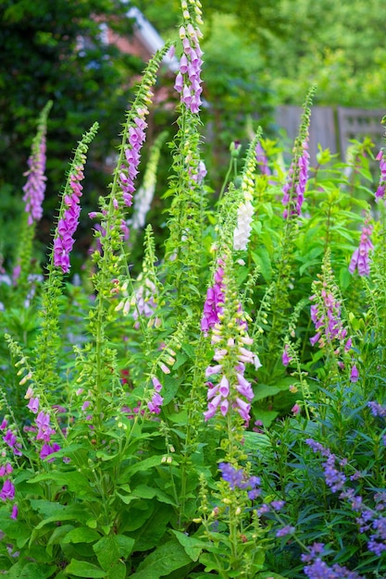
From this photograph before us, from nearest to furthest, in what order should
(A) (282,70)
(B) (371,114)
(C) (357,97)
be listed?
(B) (371,114)
(C) (357,97)
(A) (282,70)

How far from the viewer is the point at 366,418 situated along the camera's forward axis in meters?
2.71

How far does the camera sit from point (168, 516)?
10.2ft

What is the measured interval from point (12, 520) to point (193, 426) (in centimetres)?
83

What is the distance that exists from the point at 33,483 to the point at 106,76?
8.73 meters

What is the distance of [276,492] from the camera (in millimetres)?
2842

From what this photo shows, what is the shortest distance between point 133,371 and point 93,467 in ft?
4.01

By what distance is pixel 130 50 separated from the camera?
58.7ft

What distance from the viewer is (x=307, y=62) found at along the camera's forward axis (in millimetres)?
30094

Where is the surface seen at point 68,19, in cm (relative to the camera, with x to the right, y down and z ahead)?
(-172, -373, 1115)

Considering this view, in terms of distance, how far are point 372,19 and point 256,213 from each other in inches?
1229

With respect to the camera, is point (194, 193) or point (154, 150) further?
point (154, 150)

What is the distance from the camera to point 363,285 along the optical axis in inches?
149

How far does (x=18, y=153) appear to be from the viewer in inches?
452

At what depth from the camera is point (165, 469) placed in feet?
10.3

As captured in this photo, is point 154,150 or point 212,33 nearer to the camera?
point 154,150

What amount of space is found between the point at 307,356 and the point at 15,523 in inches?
77.8

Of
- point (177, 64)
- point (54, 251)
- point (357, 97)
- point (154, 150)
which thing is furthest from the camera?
point (357, 97)

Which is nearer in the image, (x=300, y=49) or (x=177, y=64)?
(x=177, y=64)

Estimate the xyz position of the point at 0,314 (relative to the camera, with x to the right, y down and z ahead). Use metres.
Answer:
(-1.34, 0.17, 5.59)

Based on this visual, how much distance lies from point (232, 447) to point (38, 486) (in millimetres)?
1033

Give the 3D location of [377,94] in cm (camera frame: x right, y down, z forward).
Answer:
(410, -434, 1794)

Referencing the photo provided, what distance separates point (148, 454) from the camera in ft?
10.7
